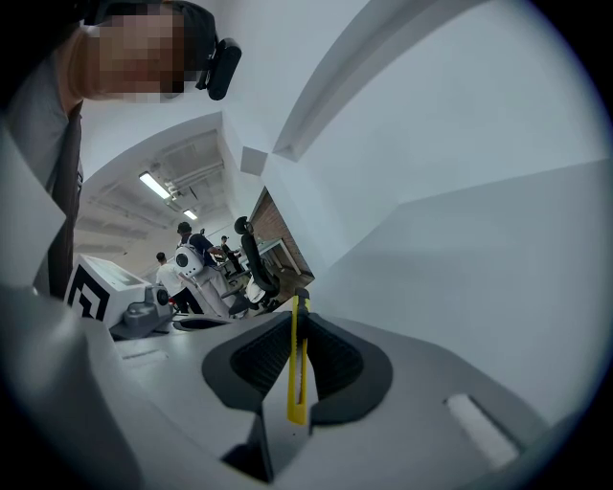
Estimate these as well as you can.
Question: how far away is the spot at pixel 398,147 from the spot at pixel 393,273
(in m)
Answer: 0.559 m

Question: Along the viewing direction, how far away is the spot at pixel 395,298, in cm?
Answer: 20.0 cm

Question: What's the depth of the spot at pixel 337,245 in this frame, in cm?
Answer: 121.6 cm

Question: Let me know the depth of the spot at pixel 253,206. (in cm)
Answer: 238.4 cm

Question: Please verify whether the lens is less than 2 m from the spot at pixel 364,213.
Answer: Yes

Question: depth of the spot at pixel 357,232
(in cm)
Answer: 96.4 cm

